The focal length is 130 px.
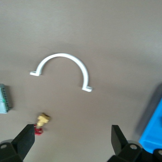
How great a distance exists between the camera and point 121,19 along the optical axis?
36.5 centimetres

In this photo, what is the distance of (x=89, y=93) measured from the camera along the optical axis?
0.442 metres

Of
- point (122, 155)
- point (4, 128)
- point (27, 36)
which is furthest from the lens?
point (4, 128)

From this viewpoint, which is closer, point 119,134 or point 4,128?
point 119,134

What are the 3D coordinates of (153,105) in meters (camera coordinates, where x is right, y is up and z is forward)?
(0.243, -0.082, 0.436)

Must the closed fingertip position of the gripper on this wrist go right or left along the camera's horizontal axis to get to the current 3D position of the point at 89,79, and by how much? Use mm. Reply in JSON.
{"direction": "right", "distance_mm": 38}

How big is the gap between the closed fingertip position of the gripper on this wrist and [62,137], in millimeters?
386

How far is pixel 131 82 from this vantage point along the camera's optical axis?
41.8cm

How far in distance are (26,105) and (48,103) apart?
0.086 m

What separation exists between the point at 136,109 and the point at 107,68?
0.178 m

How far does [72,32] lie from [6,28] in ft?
0.667

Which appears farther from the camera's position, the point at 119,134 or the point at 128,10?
the point at 128,10

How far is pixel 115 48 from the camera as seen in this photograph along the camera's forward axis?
1.281ft

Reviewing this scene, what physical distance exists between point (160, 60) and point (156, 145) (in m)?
0.311

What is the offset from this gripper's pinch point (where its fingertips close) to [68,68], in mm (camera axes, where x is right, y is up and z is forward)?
(-28, 102, 258)

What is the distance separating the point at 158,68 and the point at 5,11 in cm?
48.9

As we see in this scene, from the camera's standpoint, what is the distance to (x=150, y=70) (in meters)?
0.401

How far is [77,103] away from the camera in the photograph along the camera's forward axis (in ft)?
1.502

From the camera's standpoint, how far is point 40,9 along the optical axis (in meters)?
0.374

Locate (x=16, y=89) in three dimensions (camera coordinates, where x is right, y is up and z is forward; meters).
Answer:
(-0.228, -0.030, 0.460)

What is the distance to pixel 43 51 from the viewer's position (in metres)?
0.410

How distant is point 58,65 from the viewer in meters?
0.422

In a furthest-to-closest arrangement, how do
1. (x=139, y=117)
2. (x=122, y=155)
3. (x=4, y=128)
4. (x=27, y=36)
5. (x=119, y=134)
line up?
(x=4, y=128), (x=139, y=117), (x=27, y=36), (x=119, y=134), (x=122, y=155)

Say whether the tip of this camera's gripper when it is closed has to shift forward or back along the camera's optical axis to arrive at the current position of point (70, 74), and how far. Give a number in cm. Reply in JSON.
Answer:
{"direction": "forward", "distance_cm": 26.3}

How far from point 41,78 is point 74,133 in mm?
244

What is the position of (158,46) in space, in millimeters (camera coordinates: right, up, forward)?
(226, 101, 378)

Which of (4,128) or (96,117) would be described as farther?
(4,128)
